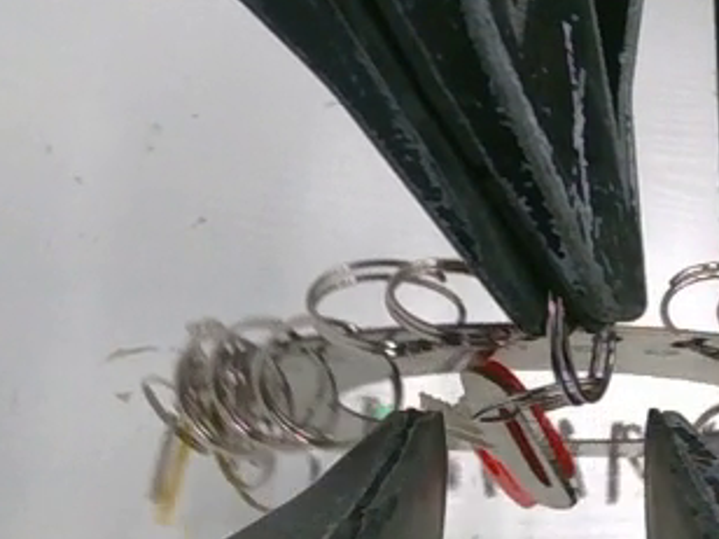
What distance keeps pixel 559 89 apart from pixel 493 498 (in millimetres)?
281

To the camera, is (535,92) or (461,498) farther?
(461,498)

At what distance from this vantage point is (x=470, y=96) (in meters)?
0.109

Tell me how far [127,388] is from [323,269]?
8.3 centimetres

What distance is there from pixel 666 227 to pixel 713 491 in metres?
0.332

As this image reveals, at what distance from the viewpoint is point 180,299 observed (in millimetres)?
398

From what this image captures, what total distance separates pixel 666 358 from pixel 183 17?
0.333 metres

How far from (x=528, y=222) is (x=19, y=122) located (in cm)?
33.9

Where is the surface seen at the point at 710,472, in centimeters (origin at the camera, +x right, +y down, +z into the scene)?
(3.9, 2.3, 10.8)

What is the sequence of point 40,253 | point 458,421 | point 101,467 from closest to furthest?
point 458,421
point 101,467
point 40,253

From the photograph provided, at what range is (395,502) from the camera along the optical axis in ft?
0.347

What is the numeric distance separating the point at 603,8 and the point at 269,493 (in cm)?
27.8

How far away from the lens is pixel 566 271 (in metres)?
0.120

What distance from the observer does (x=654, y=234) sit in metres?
0.415

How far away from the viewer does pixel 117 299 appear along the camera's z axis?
0.397 metres

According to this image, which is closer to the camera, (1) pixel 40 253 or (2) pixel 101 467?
(2) pixel 101 467

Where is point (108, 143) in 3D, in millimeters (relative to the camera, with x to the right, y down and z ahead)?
(-94, -48, 417)

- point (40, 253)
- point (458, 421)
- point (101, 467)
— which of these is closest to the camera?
point (458, 421)

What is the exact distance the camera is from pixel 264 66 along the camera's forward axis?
16.99 inches

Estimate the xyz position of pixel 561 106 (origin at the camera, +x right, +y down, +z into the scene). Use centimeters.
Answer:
(2.4, -2.0, 12.0)

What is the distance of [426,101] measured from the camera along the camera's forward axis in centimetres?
11.3

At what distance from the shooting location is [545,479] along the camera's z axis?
156 mm

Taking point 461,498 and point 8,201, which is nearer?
point 461,498
